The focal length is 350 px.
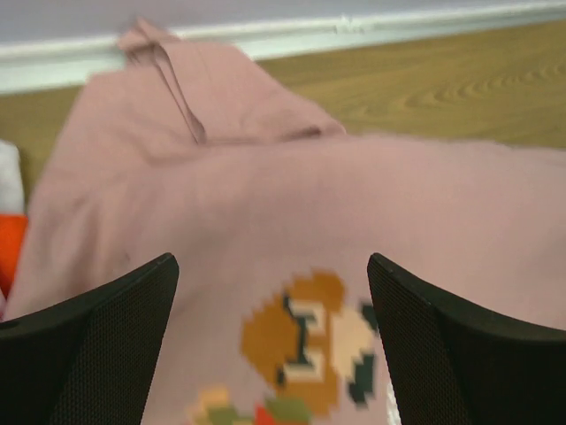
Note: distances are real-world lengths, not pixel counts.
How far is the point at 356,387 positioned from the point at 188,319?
0.142 m

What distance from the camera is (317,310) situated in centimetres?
27.1

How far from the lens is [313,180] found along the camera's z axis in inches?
11.17

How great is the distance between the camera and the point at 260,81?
282 mm

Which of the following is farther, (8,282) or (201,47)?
(201,47)

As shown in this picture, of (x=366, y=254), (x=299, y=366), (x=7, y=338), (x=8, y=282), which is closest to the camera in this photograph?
(x=7, y=338)

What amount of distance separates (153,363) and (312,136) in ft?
0.713

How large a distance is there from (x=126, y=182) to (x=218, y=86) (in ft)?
0.336

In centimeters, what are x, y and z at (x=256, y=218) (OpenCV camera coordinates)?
(-2.3, 0.1, 26.7)

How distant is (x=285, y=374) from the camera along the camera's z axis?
258mm

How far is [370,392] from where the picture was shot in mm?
275

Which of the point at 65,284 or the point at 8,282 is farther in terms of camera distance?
the point at 65,284

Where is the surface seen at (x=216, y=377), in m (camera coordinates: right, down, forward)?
(-0.049, 0.114, 0.245)

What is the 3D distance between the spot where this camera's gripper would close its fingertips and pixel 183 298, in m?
0.124

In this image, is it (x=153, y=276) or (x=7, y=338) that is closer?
(x=7, y=338)

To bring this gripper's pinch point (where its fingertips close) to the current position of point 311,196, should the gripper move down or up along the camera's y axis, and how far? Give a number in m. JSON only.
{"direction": "up", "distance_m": 0.035}

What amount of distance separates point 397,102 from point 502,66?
0.460 ft

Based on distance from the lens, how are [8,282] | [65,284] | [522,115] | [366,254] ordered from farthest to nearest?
1. [522,115]
2. [366,254]
3. [65,284]
4. [8,282]

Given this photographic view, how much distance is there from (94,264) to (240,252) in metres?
0.100

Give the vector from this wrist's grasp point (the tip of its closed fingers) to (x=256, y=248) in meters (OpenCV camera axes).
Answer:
(-0.015, 0.005, 0.115)

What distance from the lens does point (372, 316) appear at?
28.3 cm

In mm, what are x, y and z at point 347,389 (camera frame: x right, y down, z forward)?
(48, 135, 270)

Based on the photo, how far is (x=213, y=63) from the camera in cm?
27.3

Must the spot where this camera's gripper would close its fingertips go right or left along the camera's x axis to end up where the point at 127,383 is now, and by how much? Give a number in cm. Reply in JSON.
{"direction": "left", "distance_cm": 4.1}

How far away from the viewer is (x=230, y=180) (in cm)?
26.5

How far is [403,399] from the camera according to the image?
0.105 meters

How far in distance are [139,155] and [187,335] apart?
13.3cm
